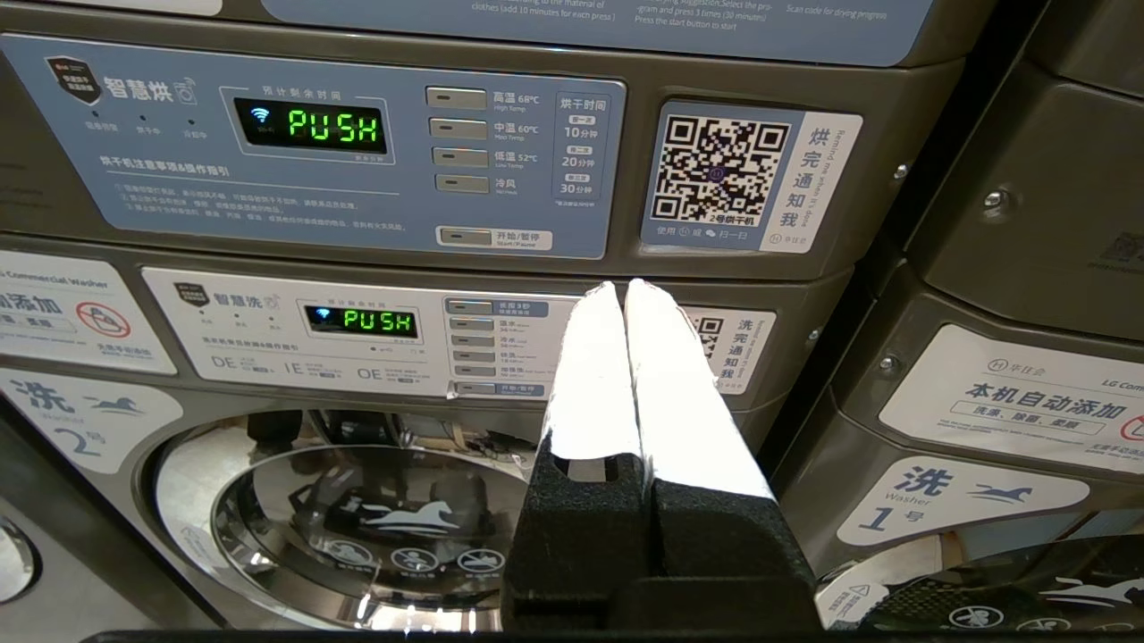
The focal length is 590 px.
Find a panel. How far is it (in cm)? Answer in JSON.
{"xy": [314, 142], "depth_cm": 28.8}
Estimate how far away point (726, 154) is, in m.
0.300
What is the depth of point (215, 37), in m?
0.255
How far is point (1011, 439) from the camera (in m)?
0.421
